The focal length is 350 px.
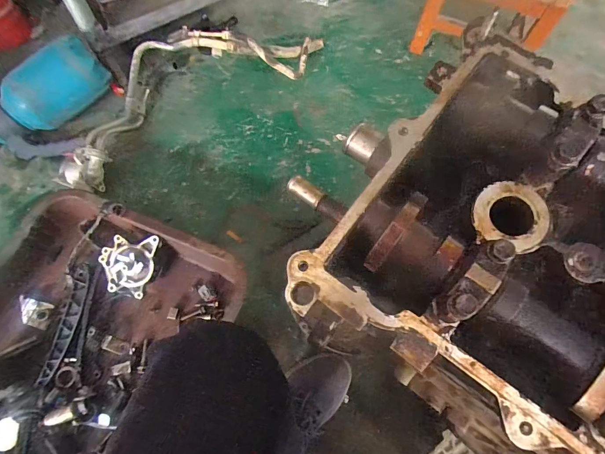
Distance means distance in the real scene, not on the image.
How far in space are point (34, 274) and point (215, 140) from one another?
463mm

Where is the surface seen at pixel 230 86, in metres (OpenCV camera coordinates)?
(-0.193, -0.377, 0.939)

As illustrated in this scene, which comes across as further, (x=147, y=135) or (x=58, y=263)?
(x=147, y=135)

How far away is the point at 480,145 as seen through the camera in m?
0.22

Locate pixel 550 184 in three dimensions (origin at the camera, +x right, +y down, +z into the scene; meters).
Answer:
(0.144, -0.025, 0.203)

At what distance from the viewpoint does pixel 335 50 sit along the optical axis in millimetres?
1002

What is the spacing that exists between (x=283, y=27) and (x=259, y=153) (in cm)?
45.0

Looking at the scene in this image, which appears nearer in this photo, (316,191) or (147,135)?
(316,191)

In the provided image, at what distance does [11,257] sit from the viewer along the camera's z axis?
643 mm

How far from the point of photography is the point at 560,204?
0.20m

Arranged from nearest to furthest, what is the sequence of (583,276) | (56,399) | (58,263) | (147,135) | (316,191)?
1. (583,276)
2. (316,191)
3. (56,399)
4. (58,263)
5. (147,135)

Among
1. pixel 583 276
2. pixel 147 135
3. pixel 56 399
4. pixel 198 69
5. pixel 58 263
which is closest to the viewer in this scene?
pixel 583 276

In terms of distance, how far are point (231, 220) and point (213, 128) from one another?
25.6 centimetres

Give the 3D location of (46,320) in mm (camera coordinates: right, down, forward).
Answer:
(-466, 170, 634)

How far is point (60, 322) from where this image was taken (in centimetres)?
62.4

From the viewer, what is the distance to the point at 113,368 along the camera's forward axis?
632mm

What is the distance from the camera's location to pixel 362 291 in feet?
0.66

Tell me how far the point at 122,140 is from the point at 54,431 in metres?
0.57

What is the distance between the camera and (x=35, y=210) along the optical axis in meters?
0.69

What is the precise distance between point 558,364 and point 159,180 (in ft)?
2.60

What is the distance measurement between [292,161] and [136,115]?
0.41 m

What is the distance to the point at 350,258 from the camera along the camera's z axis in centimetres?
20.5

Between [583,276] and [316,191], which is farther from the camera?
[316,191]
